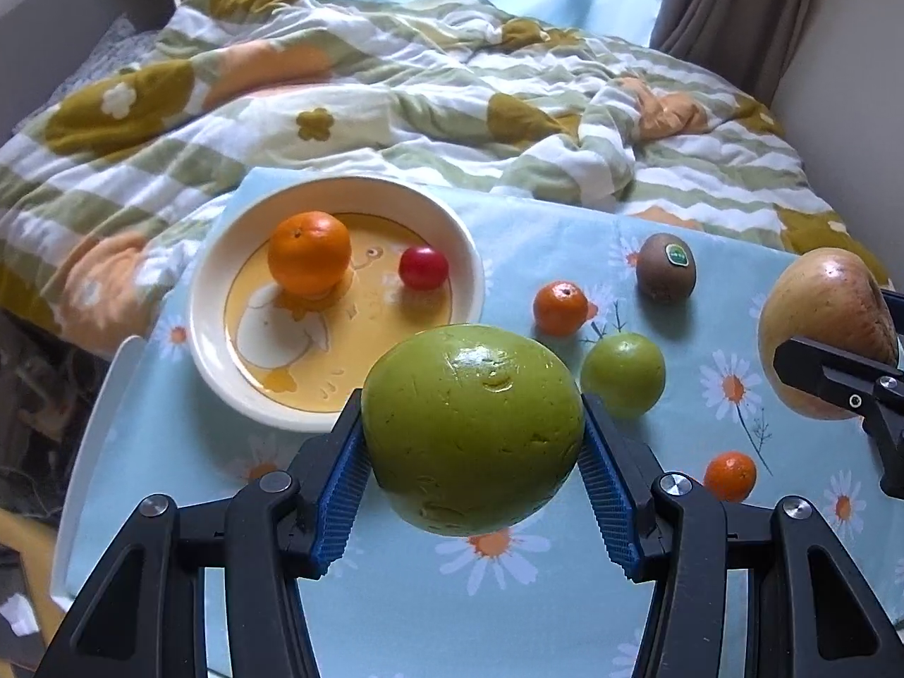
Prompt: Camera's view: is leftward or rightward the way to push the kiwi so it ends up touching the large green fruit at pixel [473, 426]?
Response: leftward

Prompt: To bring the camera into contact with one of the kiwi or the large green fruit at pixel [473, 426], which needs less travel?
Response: the large green fruit

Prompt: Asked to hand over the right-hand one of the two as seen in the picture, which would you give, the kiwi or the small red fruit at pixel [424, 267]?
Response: the kiwi

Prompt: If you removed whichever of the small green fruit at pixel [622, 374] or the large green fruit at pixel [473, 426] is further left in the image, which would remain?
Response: the small green fruit

